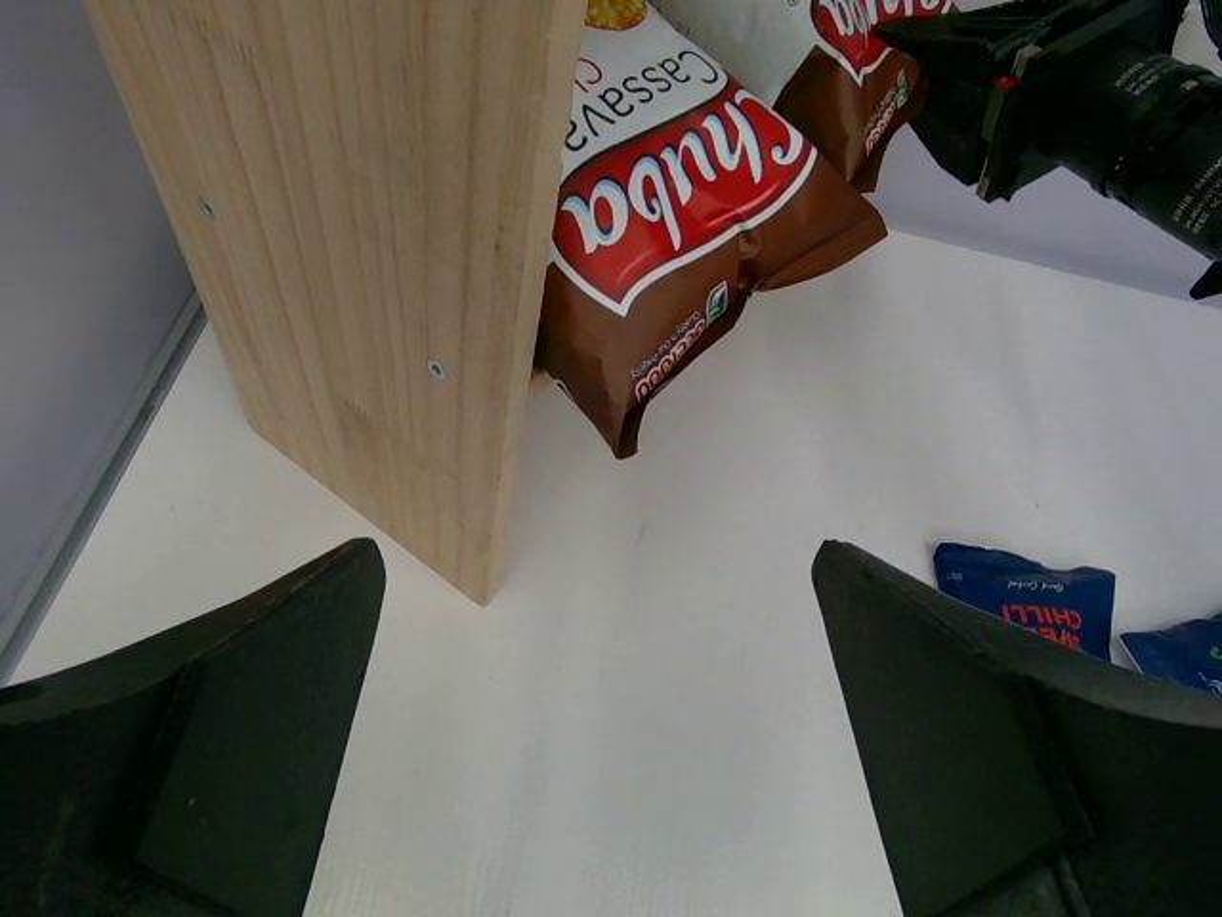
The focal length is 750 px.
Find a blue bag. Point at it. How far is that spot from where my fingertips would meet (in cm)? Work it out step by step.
Where the fingertips would meet: at (604, 562), depth ≈ 14.9 cm
Blue bag: at (1062, 606), depth ≈ 50.8 cm
Forward = object depth - fingertip depth = 50.8 - 14.9 = 35.9 cm
Right of the fingertips ≈ 31.1 cm
Down from the fingertips ≈ 7.8 cm
Total distance = √(forward² + right² + down²) = √(35.9² + 31.1² + 7.8²) = 48.1 cm
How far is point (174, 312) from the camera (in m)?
0.566
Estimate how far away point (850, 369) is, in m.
0.629
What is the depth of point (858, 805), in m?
0.443
